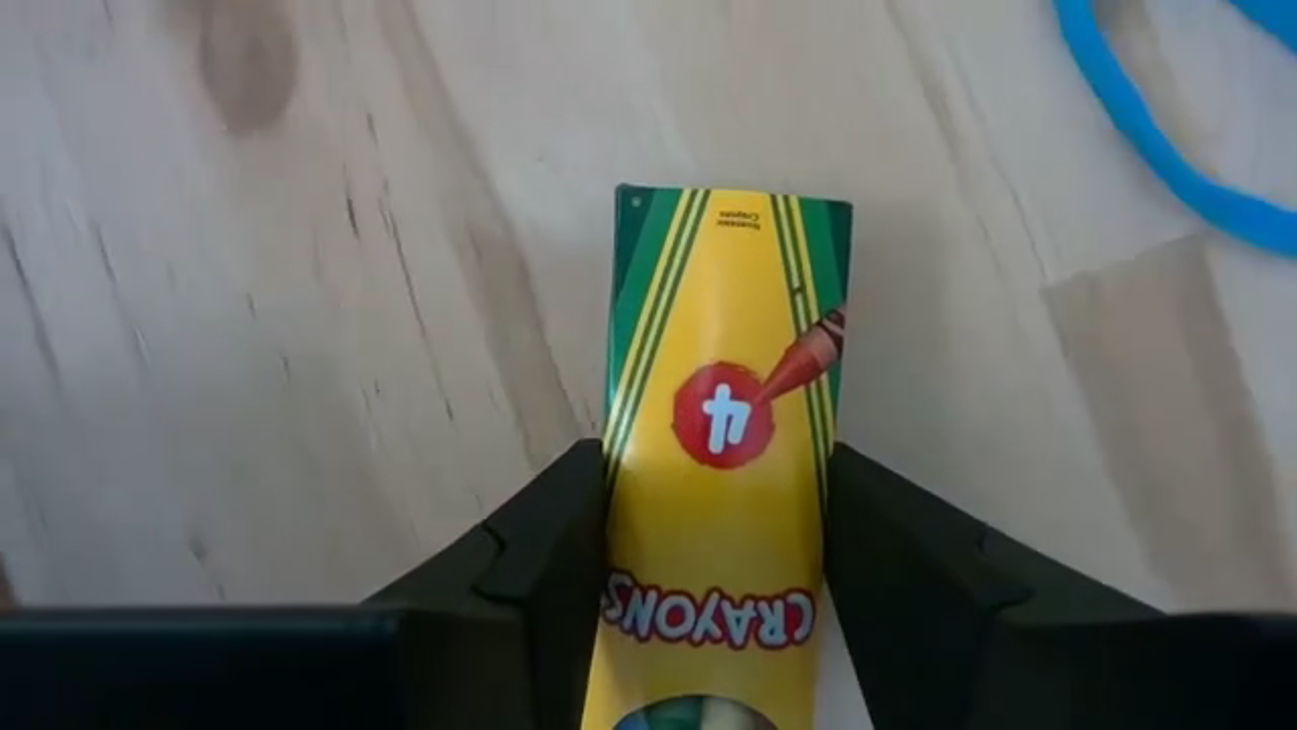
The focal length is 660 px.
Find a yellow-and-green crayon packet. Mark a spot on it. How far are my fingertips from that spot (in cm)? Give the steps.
Where the fingertips would meet: pixel (713, 485), depth ~ 11.0 cm
Yellow-and-green crayon packet: pixel (732, 254), depth ~ 8.8 cm
Forward = object depth - fingertip depth = 8.8 - 11.0 = -2.2 cm
Right of the fingertips ~ 0.1 cm
Down from the fingertips ~ -3.5 cm
Total distance = sqrt(forward**2 + right**2 + down**2) = sqrt((-2.2)**2 + 0.1**2 + (-3.5)**2) = 4.1 cm
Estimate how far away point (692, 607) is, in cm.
8.6
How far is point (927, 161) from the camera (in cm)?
10.4
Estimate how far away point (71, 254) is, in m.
0.100
